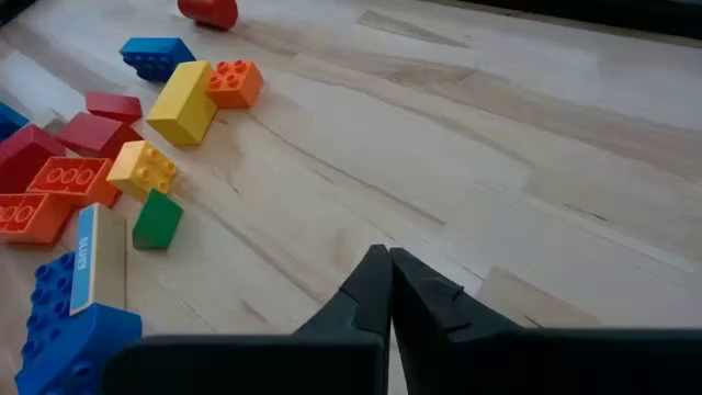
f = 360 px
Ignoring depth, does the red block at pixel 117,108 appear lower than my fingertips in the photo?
no
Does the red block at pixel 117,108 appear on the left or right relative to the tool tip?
left
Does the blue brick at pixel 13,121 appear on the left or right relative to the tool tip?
left
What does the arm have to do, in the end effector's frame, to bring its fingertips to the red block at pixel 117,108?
left 22.1 cm; up 2.3 cm; forward 22.2 cm
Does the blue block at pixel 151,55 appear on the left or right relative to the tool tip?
left
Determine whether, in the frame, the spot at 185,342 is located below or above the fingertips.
below
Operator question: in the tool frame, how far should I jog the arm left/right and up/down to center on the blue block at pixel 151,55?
left 18.8 cm; up 6.6 cm
